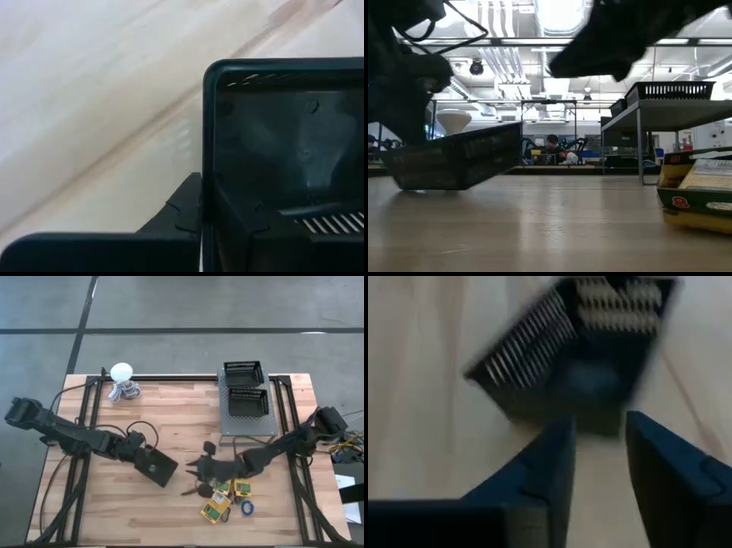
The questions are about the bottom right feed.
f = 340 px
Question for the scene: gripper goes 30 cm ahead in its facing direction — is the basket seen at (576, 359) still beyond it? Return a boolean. False
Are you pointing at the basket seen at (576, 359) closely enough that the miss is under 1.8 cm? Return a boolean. False
